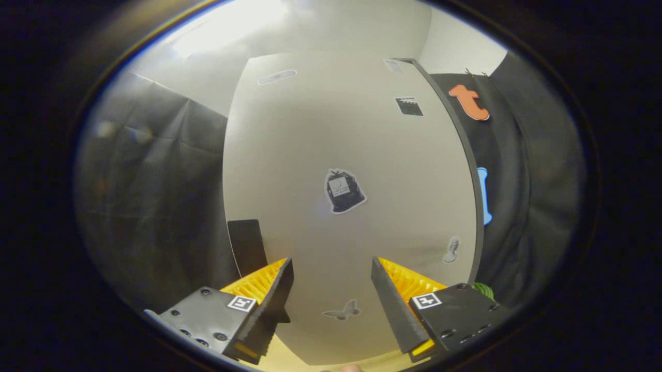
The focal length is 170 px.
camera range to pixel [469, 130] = 0.59 meters
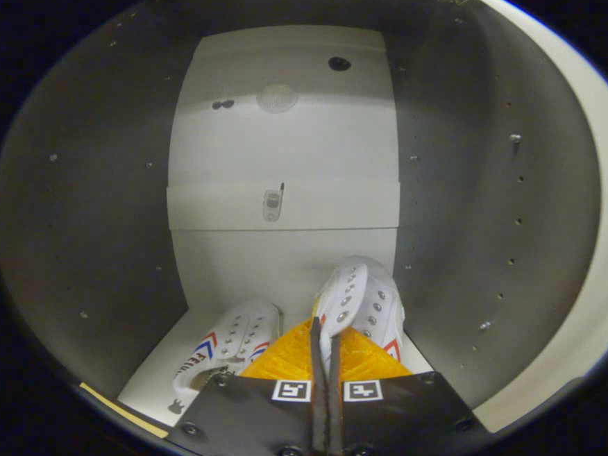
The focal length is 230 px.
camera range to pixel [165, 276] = 0.26 meters
